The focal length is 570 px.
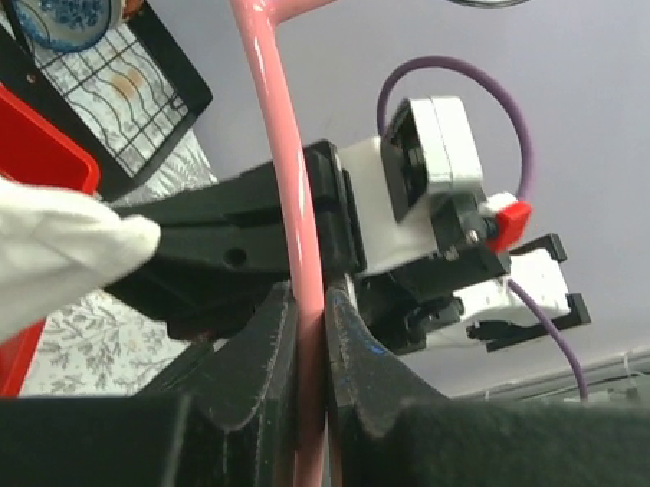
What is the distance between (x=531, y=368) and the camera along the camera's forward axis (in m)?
0.89

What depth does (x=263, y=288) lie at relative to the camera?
242 mm

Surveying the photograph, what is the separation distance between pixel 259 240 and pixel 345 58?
0.65m

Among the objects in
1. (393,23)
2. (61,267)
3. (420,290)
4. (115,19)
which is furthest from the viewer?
(393,23)

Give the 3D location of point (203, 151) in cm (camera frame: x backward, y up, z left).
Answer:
(-95.0, 15.6, 20.6)

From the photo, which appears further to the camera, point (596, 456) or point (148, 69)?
point (148, 69)

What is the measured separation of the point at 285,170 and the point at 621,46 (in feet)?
2.39

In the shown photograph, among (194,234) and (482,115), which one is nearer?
(194,234)

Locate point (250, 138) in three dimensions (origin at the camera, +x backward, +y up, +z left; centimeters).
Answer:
(-91.4, 17.1, 12.1)

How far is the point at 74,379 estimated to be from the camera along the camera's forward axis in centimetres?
54.8

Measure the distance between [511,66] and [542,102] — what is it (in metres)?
0.06

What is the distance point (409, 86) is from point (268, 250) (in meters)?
0.63

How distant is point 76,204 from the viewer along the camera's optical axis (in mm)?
211

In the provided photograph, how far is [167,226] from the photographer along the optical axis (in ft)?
0.76

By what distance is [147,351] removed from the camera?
646 mm

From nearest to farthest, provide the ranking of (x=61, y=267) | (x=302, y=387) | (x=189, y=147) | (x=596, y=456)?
(x=596, y=456)
(x=302, y=387)
(x=61, y=267)
(x=189, y=147)

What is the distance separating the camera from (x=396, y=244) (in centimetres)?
24.9

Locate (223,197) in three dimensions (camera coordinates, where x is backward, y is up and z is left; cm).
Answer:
(-23.9, 2.0, 4.3)

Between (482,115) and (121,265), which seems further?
(482,115)

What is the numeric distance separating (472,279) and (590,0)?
22.48 inches

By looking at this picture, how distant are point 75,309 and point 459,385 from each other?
61.6 cm

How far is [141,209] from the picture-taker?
22.9 cm

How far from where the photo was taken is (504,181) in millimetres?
804
